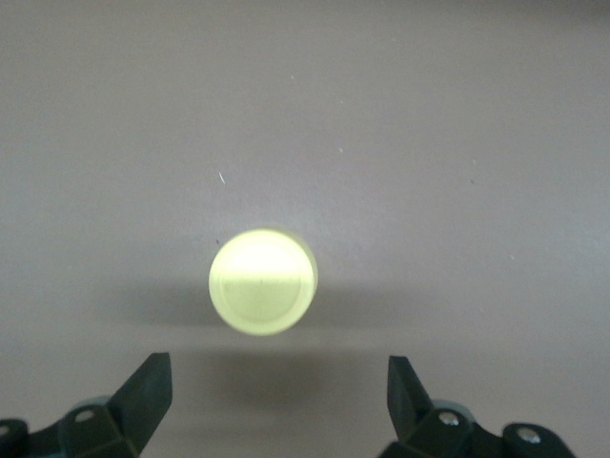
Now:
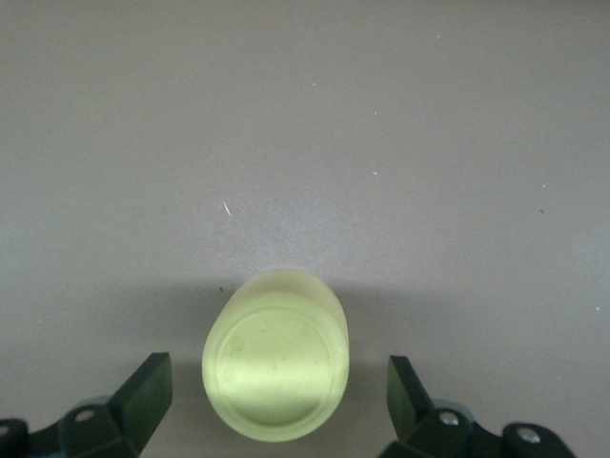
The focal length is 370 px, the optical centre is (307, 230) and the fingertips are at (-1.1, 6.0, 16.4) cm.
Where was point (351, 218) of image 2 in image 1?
[321, 185]
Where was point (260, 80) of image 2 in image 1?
[247, 73]
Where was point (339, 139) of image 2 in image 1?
[312, 122]
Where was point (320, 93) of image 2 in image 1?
[297, 84]
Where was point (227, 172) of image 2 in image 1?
[221, 148]
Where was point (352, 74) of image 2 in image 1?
[323, 68]
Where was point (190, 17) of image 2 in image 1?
[188, 19]
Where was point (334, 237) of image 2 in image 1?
[308, 200]
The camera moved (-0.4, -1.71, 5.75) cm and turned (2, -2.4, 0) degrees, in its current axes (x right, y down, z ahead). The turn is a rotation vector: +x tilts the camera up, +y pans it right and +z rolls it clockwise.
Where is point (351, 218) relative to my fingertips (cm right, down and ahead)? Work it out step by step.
In image 1: (321, 185)
Lens distortion: small
Corrected for the turn = (321, 185) rotated by (-2, 2.4, 0) degrees = (336, 198)
Disparity in y = 198 - 218 = -20 px
Pixels from centre = 198 - 230 = -32 px
Depth = (focal length · move down - pixels from centre · move ahead) / disparity = (370 · (-1.71) - (-32) · 5.75) / (-20) = (-632.7 - (-184)) / (-20) = -448.7 / (-20) = 22.4 cm
Right of the camera = (x - centre x) · depth / focal length = (351 - 307) · 22.4 / 370 = 2.7 cm
Down from the camera = (y - centre y) · depth / focal length = (218 - 230) · 22.4 / 370 = -0.7 cm
From the fingertips = (right, down, depth) - fingertips = (2.7, -0.7, 22.4) - (-1.1, 6.0, 16.4) = (3.8, -6.7, 6.0) cm
Is that point where the fingertips would close? no
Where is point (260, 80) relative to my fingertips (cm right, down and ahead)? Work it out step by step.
In image 1: (247, 73)
Lens distortion: small
Corrected for the turn = (247, 73) rotated by (-2, 2.4, 0) degrees = (264, 89)
Disparity in y = 89 - 80 = 9 px, too small to triangulate
Estimated depth ≈ 23.7 cm
Right of the camera = (x - centre x) · depth / focal length = (260 - 307) · 23.7 / 370 = -3.0 cm
Down from the camera = (y - centre y) · depth / focal length = (80 - 230) · 23.7 / 370 = -9.6 cm
From the fingertips = (right, down, depth) - fingertips = (-3.0, -9.6, 23.7) - (-1.1, 6.0, 16.4) = (-1.9, -15.6, 7.3) cm
Is that point where the fingertips would close? no
